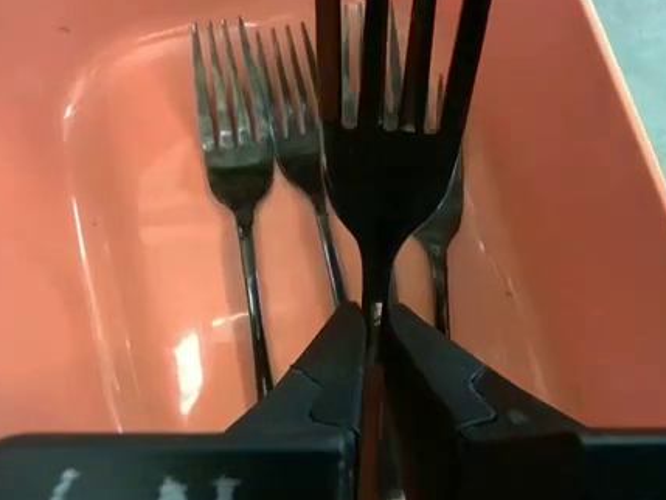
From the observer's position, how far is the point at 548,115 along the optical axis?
139mm

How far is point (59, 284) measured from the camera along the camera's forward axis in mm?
172

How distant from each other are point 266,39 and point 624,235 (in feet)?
0.45

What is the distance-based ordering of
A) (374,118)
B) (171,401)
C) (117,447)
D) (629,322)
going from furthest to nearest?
(171,401), (629,322), (374,118), (117,447)

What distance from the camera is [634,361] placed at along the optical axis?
130 mm

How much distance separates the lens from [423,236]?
0.18 meters

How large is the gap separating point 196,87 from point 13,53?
60 millimetres

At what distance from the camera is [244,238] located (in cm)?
18.1

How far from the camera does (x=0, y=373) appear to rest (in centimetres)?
13.7

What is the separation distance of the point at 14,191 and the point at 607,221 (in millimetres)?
178

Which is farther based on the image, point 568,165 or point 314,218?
point 314,218

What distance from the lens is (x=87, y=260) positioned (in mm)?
182

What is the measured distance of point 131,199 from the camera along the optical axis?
186 mm

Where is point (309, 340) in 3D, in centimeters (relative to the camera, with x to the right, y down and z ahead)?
(-0.8, 3.2, 17.7)

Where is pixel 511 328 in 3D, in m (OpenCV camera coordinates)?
(0.061, 0.027, 0.173)

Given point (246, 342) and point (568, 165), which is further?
point (246, 342)

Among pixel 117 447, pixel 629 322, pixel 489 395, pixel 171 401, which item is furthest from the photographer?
pixel 171 401

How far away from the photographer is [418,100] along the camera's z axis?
95mm

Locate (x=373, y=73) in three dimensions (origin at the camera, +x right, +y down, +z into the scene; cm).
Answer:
(0.7, -3.2, 9.3)

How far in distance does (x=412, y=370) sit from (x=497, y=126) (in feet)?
0.37

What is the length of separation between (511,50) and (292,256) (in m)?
0.10

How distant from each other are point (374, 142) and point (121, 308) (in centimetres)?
12.4

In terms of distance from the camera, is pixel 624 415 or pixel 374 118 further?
pixel 624 415
